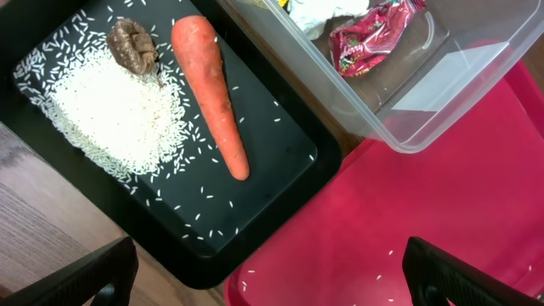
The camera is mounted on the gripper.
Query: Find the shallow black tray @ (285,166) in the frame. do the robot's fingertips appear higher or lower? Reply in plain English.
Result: In the frame, the robot's fingertips appear lower than the shallow black tray @ (285,166).
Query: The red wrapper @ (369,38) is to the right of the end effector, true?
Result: yes
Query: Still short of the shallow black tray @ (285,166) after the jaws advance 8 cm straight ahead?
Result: yes
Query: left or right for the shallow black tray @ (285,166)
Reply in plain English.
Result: The shallow black tray @ (285,166) lies to the gripper's right.
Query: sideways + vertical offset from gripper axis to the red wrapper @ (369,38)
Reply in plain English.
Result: The in-plane displacement from the gripper axis to the red wrapper @ (369,38) amounts to 9.7 cm right and 5.5 cm up.
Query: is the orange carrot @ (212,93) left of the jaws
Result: yes
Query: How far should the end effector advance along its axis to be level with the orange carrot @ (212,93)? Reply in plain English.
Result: Along the tool axis, the orange carrot @ (212,93) sits beyond the tool tip by 16.7 cm.
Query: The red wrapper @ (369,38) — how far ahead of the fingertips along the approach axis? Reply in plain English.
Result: The fingertips would draw even with the red wrapper @ (369,38) after a forward move of 22.4 cm.
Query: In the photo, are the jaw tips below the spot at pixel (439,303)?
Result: No.
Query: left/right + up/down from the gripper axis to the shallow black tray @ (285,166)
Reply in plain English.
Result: In the gripper's frame, pointing the fingers straight at the shallow black tray @ (285,166) calls for a shift of 1.4 cm right and 6.6 cm down.
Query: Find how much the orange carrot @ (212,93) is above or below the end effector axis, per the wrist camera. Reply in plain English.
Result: Looking through the wrist camera, the vertical separation between the gripper's forward line and the orange carrot @ (212,93) is 1.3 cm up.
